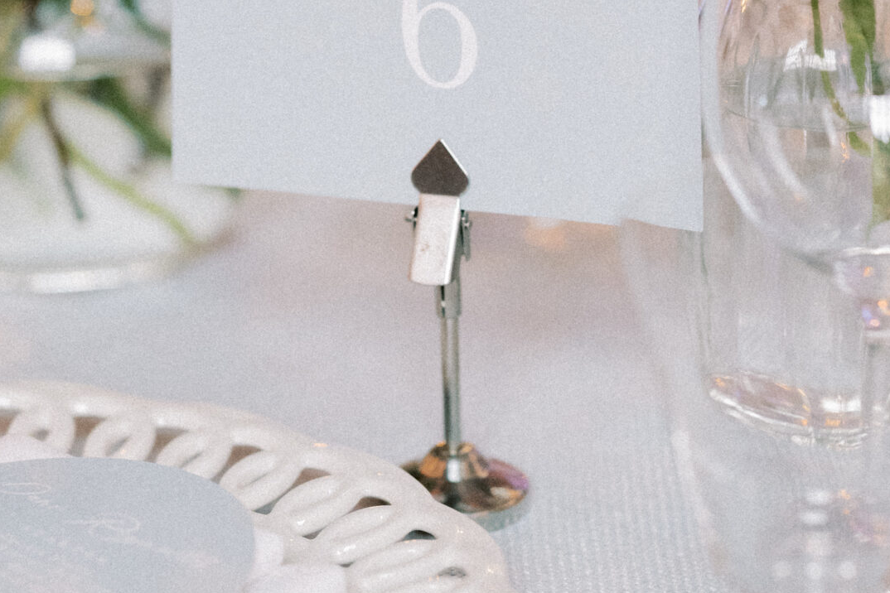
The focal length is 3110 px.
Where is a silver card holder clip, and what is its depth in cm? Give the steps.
Pixel: (445, 277)
Opposite edges: (432, 149), (487, 527)
Size in the image = √((487 − 432)² + (527 − 149)²) = 382 px
Actual size ≈ 8.7 cm
Depth = focal length × actual size ÷ size in the image = 3110 × 8.7 ÷ 382 = 70.8 cm
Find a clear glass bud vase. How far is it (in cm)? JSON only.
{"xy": [44, 103], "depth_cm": 82.6}
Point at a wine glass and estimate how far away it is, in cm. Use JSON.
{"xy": [795, 528], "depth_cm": 59.2}
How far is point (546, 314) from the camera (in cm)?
81.9
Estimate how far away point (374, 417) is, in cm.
75.6
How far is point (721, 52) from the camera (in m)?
0.66
